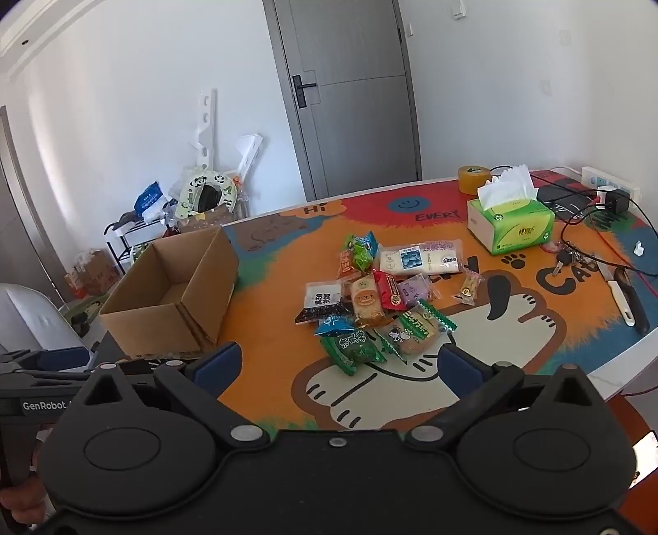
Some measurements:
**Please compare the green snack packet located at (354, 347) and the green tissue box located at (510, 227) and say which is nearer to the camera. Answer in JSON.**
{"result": "green snack packet"}

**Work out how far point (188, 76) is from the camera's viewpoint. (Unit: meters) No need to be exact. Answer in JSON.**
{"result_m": 1.5}

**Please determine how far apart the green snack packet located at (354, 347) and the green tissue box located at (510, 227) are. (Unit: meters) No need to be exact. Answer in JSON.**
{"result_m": 0.3}

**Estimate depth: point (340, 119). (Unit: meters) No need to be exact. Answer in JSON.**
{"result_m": 1.9}

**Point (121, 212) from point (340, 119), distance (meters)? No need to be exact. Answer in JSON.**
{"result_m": 1.8}

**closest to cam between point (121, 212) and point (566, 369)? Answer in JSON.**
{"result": "point (566, 369)"}

